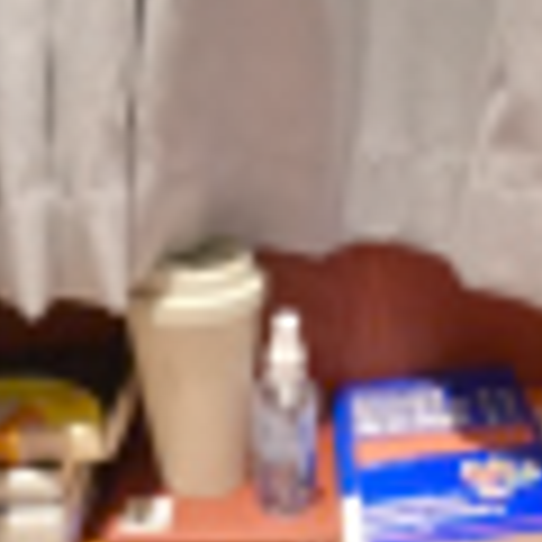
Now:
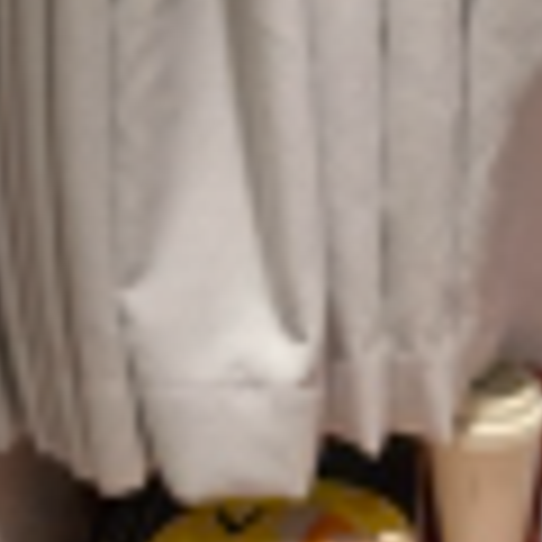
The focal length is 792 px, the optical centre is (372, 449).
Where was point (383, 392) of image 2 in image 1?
[45, 246]
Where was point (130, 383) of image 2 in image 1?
out of view
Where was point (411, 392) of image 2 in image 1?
[76, 247]
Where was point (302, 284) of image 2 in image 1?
out of view
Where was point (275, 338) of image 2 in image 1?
out of view
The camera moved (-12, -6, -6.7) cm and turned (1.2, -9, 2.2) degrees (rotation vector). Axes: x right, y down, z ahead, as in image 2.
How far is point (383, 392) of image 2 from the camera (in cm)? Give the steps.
In image 1: (45, 246)
Lens distortion: too large to triangulate
Depth by eye ≈ 47.1 cm
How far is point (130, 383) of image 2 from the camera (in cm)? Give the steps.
In image 1: out of view, so can't triangulate
Depth by eye ≈ 43.0 cm
